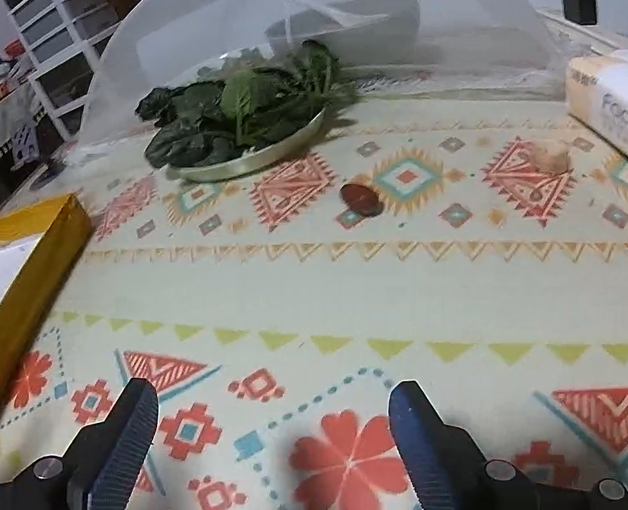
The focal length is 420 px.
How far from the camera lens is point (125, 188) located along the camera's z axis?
0.43 m

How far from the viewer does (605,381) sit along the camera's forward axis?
15.2 centimetres

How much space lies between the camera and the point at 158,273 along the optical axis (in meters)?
0.29

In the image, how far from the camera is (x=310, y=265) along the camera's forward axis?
10.20 inches

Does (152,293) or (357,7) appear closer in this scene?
(152,293)

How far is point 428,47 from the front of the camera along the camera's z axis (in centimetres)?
37.3

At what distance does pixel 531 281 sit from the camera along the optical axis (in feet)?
0.67

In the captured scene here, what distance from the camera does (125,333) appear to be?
0.846 feet

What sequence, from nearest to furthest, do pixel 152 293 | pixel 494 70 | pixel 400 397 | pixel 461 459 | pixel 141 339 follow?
pixel 461 459 → pixel 400 397 → pixel 141 339 → pixel 152 293 → pixel 494 70

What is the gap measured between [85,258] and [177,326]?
0.16 m

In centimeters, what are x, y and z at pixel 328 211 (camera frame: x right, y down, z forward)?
(1.1, -3.1, 29.4)

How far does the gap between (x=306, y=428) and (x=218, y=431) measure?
4.5 cm

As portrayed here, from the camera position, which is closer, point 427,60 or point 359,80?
point 427,60

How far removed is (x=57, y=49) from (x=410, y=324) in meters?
1.70

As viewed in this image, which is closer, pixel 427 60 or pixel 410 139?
pixel 410 139

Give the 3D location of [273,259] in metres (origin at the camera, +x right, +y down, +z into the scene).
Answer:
(-0.027, 0.003, 0.272)

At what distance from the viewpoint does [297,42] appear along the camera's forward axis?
1.248 ft

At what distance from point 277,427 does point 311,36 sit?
0.35m

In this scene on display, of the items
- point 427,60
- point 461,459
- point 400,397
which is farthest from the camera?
point 427,60

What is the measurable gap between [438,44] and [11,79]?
1.74m

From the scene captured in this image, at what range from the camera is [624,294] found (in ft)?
0.59

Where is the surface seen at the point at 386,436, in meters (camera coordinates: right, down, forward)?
(0.033, 0.079, 0.169)

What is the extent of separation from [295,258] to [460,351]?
12.3cm
